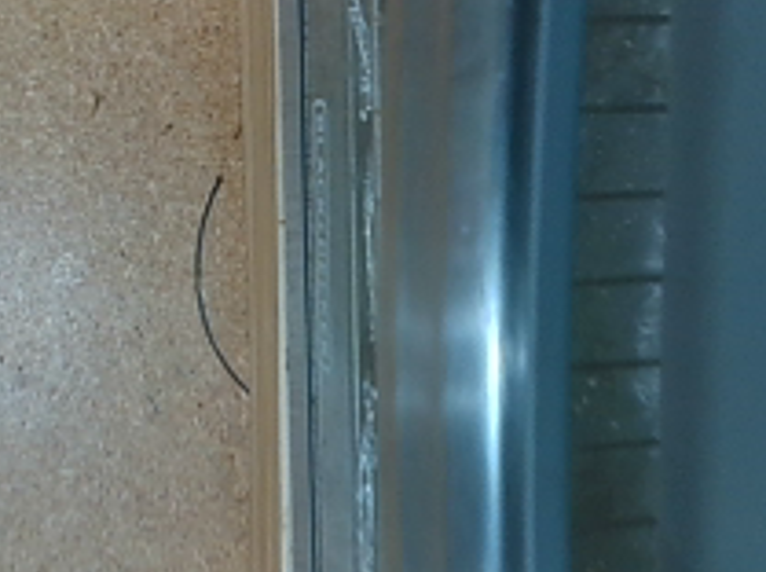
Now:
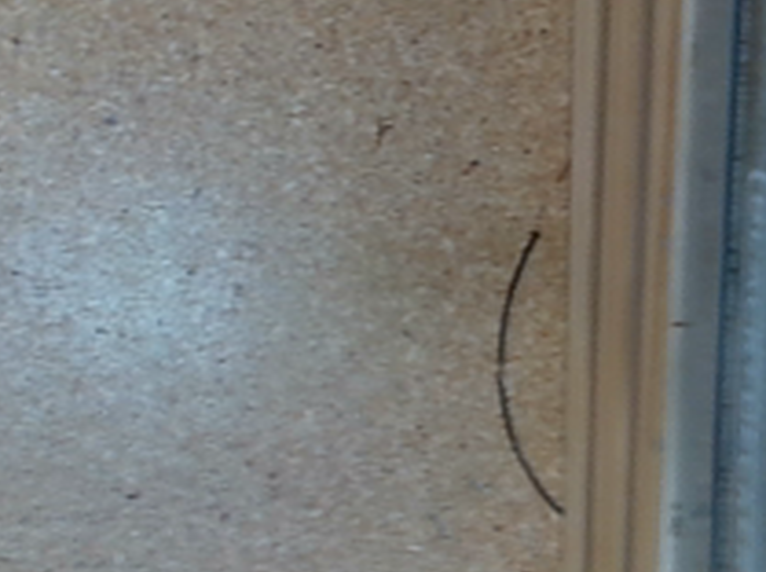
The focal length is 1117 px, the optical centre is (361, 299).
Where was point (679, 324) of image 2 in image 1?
[282, 222]
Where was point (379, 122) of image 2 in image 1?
[95, 94]
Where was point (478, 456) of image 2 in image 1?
[183, 349]
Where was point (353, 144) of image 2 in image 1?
[76, 111]
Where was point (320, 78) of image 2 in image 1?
[47, 61]
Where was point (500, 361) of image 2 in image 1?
[196, 275]
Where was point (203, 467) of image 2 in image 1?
out of view
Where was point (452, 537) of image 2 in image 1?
[165, 413]
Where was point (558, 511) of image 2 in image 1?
[246, 391]
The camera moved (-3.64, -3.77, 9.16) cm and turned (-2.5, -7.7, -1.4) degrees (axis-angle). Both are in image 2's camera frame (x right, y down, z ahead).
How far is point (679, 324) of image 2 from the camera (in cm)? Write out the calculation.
Match in image 1: (282, 222)
Lens distortion: small
With the camera's turn undone = (282, 222) rotated by (2.5, 7.7, 1.4) degrees = (435, 173)
Shift in x = 435 − 679 = -244 px
Pixels from centre = 435 − 361 = 74 px
Depth = (focal length × move right − pixels from centre × move ahead) ÷ shift = (1117 × (-3.64) − 74 × 9.16) ÷ (-244) = (-4065.88 − 677.84) ÷ (-244) = -4743.72 ÷ (-244) = 19.4 cm
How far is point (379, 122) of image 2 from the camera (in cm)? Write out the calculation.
Match in image 1: (95, 94)
Lens distortion: small
With the camera's turn undone = (95, 94) rotated by (2.5, 7.7, 1.4) degrees = (254, 44)
Shift in x = 254 − 379 = -125 px
Pixels from centre = 254 − 361 = -107 px
Depth = (focal length × move right − pixels from centre × move ahead) ÷ shift = (1117 × (-3.64) − (-107) × 9.16) ÷ (-125) = (-4065.88 − (-980.12)) ÷ (-125) = -3085.76 ÷ (-125) = 24.7 cm
